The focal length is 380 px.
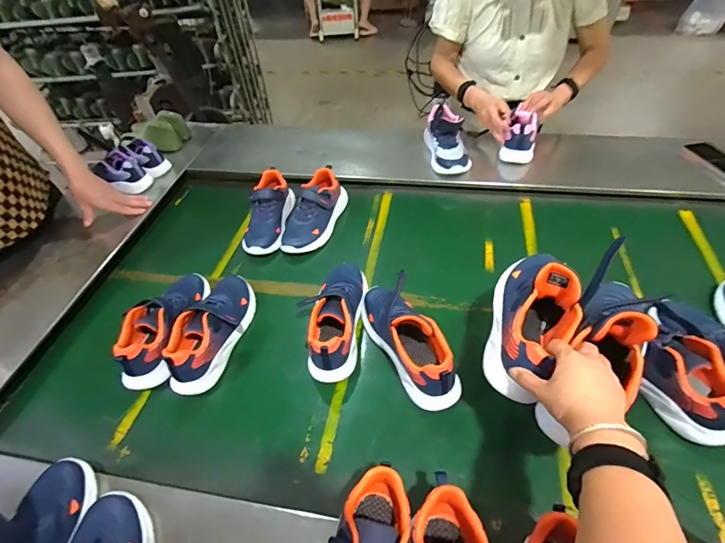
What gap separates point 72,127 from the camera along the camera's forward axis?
6.138 feet

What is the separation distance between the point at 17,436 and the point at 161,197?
24.62 inches

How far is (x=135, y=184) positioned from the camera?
40.01 inches

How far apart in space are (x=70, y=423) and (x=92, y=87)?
1687mm

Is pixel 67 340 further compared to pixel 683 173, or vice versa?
pixel 683 173

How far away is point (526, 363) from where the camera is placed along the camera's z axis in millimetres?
462

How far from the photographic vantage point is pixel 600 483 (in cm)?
28.8

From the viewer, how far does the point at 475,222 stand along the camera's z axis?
93.6cm

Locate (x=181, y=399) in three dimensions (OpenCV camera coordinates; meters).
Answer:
(-0.318, 0.225, 0.670)

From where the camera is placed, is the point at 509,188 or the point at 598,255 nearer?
the point at 598,255

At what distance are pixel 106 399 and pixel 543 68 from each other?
1337 millimetres

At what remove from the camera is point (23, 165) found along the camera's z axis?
2.868ft

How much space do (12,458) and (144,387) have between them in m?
0.213

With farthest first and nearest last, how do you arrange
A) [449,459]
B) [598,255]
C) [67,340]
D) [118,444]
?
[598,255], [67,340], [118,444], [449,459]

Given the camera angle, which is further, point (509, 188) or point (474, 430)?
point (509, 188)

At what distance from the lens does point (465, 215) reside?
3.127ft

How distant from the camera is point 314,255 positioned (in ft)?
2.954

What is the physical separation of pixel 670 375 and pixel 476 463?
0.314 m

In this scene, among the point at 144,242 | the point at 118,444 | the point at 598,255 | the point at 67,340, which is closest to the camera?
the point at 118,444

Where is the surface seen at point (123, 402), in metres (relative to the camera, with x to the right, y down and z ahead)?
(-0.458, 0.251, 0.729)

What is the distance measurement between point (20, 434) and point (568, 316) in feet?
2.964

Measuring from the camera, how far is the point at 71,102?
65.52 inches

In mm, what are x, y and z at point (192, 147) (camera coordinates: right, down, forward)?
(-516, -376, 1160)
